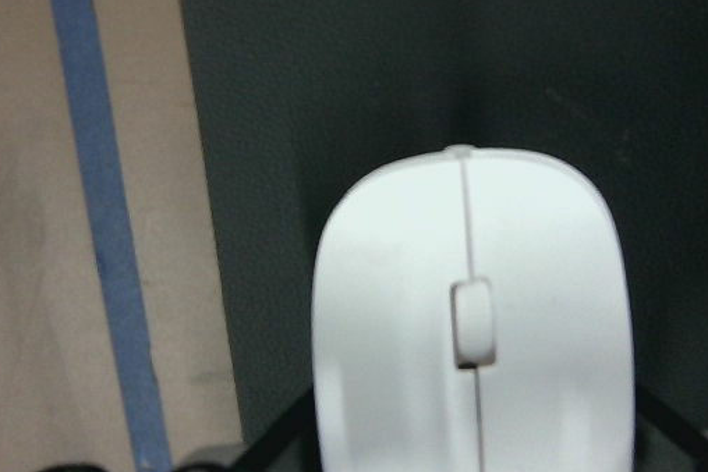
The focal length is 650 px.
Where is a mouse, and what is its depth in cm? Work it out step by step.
Position in the image: (474, 352)
Edge pixels: (312, 315), (629, 315)
Size in the image = 629 - 312 = 317 px
Physical size ≈ 5.8 cm
Distance from the camera = focal length * physical size / size in the image = 650 * 5.8 / 317 = 11.9 cm
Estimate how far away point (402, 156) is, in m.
0.157
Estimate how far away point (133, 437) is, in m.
0.172
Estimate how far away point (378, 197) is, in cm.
11.6
